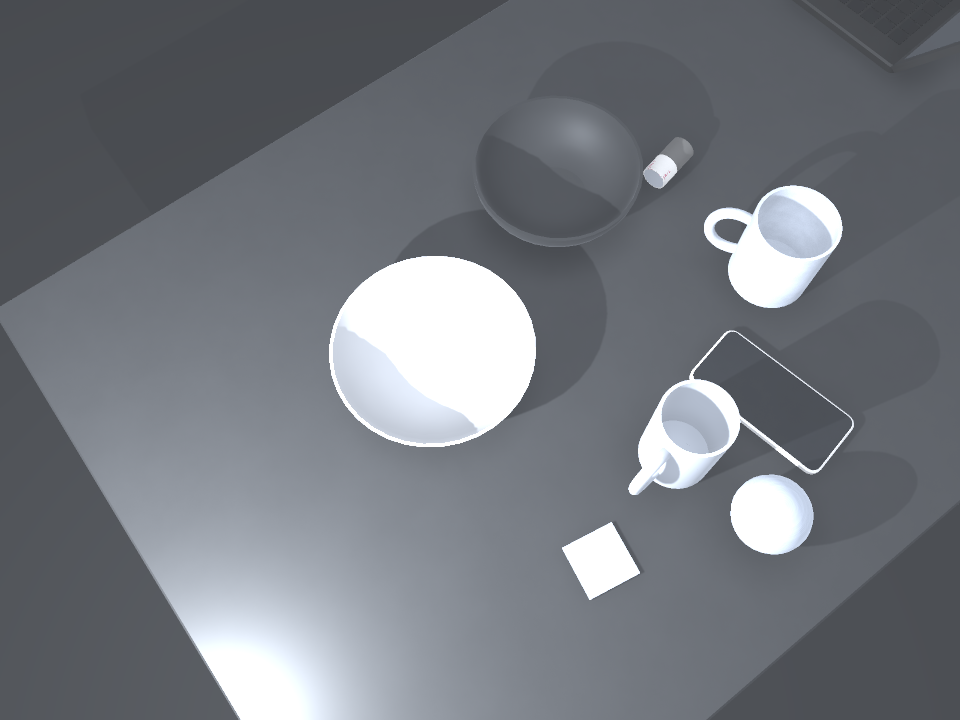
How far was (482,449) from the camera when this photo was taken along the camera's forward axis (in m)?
0.817

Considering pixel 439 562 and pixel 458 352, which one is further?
pixel 458 352

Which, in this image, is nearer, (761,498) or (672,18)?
(761,498)

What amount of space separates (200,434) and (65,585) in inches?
35.15

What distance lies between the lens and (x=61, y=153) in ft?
6.085

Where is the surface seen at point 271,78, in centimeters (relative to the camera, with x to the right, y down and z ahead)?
(-44.7, -60.3, 191.8)

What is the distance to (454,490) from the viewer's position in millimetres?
803

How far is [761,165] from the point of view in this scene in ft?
3.034

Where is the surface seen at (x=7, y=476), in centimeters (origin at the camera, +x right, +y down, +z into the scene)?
(-84.5, 20.8, 160.1)

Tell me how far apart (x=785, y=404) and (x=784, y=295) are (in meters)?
0.103

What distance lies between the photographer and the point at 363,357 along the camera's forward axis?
83.0cm

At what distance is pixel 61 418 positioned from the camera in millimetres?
833

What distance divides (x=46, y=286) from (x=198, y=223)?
0.159 m

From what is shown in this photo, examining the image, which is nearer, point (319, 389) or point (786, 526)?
point (786, 526)

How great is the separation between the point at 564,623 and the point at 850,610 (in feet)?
3.078

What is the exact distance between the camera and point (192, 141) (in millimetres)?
1861

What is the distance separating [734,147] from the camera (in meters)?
0.933
